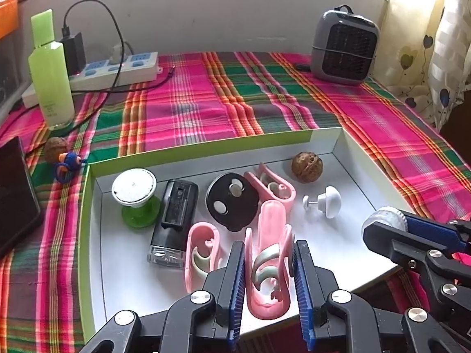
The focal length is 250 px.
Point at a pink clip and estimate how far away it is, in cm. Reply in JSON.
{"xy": [274, 232], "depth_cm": 16.1}
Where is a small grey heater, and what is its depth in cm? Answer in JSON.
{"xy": [345, 36], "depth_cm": 35.6}
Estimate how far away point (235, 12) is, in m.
0.47
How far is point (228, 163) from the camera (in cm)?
22.1
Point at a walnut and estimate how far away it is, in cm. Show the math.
Location: (306, 164)
Edge pixels: (291, 167), (322, 167)
Span in the image = 322 - 291 = 31 px
Physical span ≈ 2.8 cm
Distance from the camera = focal length · physical span / span in the image = 250 · 2.8 / 31 = 22.6 cm
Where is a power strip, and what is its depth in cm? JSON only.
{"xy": [140, 68], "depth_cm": 31.6}
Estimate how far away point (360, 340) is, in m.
0.06
